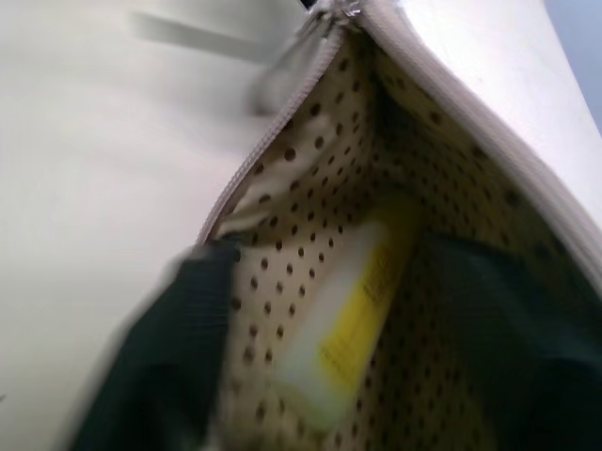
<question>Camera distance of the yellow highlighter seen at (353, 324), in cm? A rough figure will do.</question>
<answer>Its depth is about 12 centimetres.</answer>
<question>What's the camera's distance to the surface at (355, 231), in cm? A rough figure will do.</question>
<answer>Maybe 13 centimetres.</answer>
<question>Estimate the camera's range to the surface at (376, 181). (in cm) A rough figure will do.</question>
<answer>Close to 13 centimetres.</answer>
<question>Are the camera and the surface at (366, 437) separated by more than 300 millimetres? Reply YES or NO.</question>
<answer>NO</answer>
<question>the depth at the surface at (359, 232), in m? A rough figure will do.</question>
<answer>The camera is 0.13 metres from the surface at (359, 232).</answer>
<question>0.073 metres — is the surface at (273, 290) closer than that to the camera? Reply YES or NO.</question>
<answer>NO</answer>
